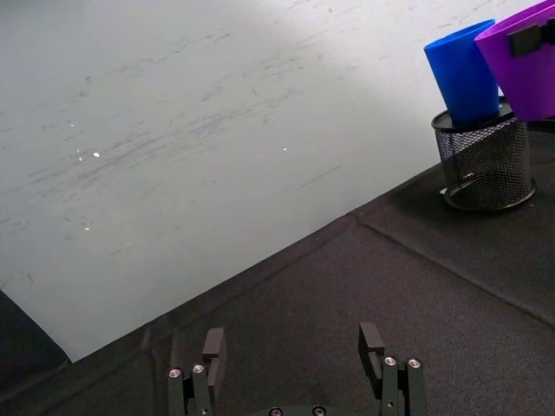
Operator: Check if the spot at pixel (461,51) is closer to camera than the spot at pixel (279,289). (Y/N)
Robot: Y.
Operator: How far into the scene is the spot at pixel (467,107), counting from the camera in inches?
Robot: 13.1 inches.
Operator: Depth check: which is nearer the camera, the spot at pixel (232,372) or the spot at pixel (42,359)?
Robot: The spot at pixel (232,372).
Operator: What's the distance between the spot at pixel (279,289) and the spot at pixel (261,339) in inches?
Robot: 2.7 inches.
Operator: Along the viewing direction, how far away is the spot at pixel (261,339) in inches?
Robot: 12.9 inches.
